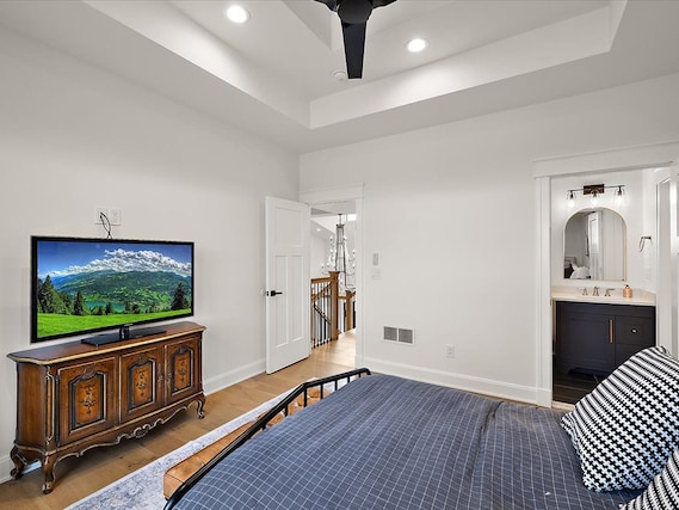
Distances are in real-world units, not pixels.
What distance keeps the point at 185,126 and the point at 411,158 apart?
7.39ft

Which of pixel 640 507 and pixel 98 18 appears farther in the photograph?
pixel 98 18

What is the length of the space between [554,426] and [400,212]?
268 cm

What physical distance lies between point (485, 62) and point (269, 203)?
236cm

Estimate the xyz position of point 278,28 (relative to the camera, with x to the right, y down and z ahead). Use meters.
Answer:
(-0.44, -1.63, 2.51)

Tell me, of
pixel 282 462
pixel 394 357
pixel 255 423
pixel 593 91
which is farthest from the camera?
pixel 394 357

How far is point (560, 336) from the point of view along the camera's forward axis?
12.9 feet

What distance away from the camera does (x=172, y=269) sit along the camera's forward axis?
286 centimetres

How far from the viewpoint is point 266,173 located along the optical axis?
404cm

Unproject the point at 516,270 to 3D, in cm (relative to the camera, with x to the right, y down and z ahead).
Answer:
(161, 14, 323)

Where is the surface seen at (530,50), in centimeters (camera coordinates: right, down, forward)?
(140, -149, 258)

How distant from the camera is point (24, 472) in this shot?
212cm

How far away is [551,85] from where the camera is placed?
2793mm

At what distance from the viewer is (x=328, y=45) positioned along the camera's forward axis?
8.98 feet

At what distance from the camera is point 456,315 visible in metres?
3.52

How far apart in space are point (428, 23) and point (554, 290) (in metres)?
3.50

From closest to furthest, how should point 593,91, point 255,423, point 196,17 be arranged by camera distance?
point 255,423 → point 196,17 → point 593,91

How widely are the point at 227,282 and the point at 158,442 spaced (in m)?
1.50

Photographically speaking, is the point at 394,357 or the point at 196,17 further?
the point at 394,357

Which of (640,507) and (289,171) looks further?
(289,171)

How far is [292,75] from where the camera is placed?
318 cm

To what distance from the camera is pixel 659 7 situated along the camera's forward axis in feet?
6.39

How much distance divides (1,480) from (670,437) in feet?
10.5
